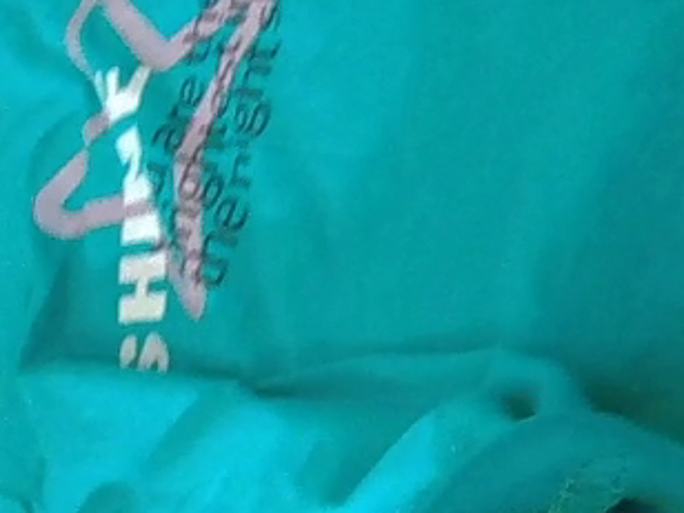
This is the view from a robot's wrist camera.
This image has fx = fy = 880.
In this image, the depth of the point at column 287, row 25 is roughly 32.1cm.
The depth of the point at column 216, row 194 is 34.4cm.
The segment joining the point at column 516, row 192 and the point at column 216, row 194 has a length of 13.7cm.
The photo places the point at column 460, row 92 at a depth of 26.5cm.
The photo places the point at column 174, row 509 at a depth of 34.4cm.
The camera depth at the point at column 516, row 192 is 24.9cm.
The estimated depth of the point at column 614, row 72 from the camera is 22.9cm.
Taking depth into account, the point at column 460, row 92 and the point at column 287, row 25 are 8.6cm apart.
